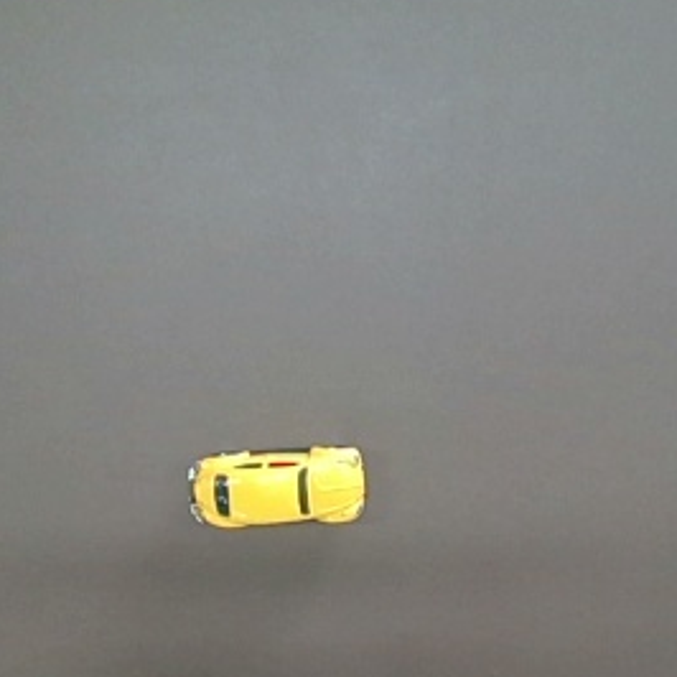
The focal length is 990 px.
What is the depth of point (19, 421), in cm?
62.4
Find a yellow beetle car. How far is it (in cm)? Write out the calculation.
Pixel: (306, 482)
Edges: (188, 491), (364, 483)
Span in pixels = sqrt((364 - 188)^2 + (491 - 483)^2) = 176 px
Actual span: about 10.8 cm
Depth = focal length * actual span / span in pixels = 990 * 10.8 / 176 = 60.8 cm
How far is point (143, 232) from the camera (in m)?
0.604
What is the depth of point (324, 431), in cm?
62.4
